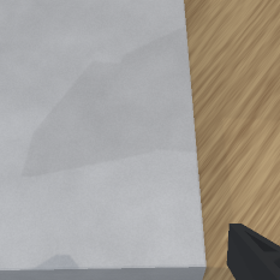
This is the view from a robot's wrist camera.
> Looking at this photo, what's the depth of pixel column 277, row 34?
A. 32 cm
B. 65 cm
A
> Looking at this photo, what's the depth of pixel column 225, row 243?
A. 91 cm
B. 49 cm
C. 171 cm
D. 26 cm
D
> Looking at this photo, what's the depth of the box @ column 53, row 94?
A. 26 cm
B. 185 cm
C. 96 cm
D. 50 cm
A
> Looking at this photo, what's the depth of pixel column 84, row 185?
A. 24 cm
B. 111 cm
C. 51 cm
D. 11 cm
A
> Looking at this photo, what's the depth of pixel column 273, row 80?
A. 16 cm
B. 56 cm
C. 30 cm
C
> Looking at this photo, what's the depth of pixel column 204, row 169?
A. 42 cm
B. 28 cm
B
